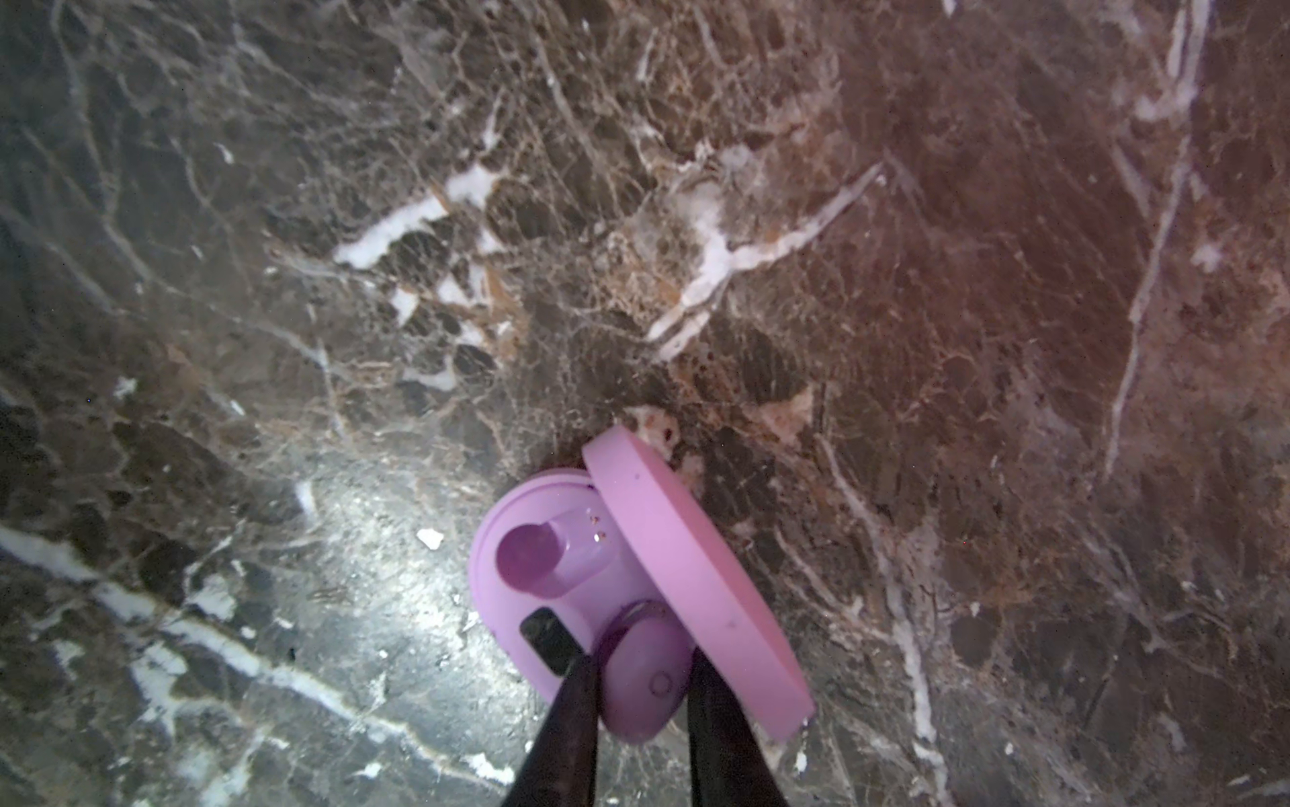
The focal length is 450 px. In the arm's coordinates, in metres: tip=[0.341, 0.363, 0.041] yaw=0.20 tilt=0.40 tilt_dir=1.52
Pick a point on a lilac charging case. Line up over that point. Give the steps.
Lilac charging case: at (598, 545)
Spot straight below the gripper: (635, 678)
Gap right in the picture ≈ -0.007 m
Gap up in the picture ≈ 0.024 m
Picture right, in the arm's axes = (cos(yaw), sin(yaw)) = (cos(0.20), sin(0.20)) = (0.980, 0.199)
Picture up, in the arm's axes = (-sin(yaw), cos(yaw)) = (-0.199, 0.980)
Move = gap right × picture right + gap up × picture up = -0.007 × (0.980, 0.199) + 0.024 × (-0.199, 0.980) = (-0.012, 0.022) m
New position = tip + move = (0.341, 0.363) + (-0.012, 0.022) = (0.329, 0.385) m
Distance to move = √((-0.012)² + 0.022²) = 0.025 m
Lined up to begin with (within 0.02 m)? 0.025 ≥ 0.02, so no
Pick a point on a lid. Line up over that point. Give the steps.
Lid: at (687, 559)
Spot straight below the gripper: (635, 678)
Gap right in the picture ≈ 0.004 m
Gap up in the picture ≈ 0.034 m
Picture right, in the arm's axes = (cos(yaw), sin(yaw)) = (cos(0.20), sin(0.20)) = (0.980, 0.199)
Picture up, in the arm's axes = (-sin(yaw), cos(yaw)) = (-0.199, 0.980)
Move = gap right × picture right + gap up × picture up = 0.004 × (0.980, 0.199) + 0.034 × (-0.199, 0.980) = (-0.003, 0.034) m
New position = tip + move = (0.341, 0.363) + (-0.003, 0.034) = (0.338, 0.397) m
Distance to move = √((-0.003)² + 0.034²) = 0.034 m
Lined up to begin with (within 0.02 m)? 0.034 ≥ 0.02, so no
